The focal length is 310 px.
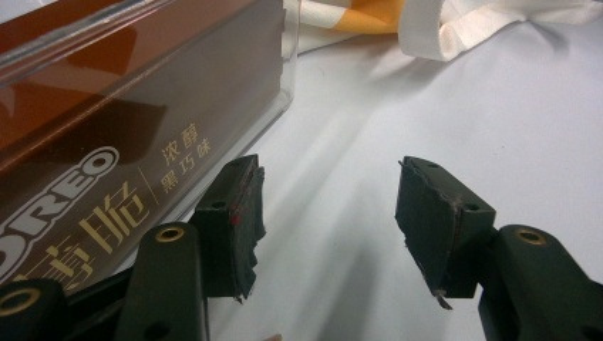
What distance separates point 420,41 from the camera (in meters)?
0.162

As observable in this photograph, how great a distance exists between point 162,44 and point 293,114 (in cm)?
8.6

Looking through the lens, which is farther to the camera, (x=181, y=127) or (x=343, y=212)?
(x=343, y=212)

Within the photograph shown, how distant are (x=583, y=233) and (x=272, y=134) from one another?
14.6 cm

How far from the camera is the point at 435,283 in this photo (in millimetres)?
76

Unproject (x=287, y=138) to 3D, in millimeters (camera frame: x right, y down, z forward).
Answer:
(-7, -16, 152)

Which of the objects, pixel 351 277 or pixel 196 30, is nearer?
pixel 196 30

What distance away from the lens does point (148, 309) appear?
49 mm

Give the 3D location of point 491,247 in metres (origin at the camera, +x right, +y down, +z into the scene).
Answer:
(0.043, 0.017, 0.069)

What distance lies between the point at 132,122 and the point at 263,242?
0.207 ft

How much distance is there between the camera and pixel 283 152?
0.146 m

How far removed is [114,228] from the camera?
9.2 centimetres

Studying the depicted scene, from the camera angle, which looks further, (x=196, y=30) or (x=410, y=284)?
(x=410, y=284)

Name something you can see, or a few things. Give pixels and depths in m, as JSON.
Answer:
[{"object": "brown Oreo box", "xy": [107, 142], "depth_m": 0.078}]

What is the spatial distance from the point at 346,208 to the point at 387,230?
19mm

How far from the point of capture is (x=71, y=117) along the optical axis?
0.068 m

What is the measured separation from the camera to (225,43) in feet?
0.341

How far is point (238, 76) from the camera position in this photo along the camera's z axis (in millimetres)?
119
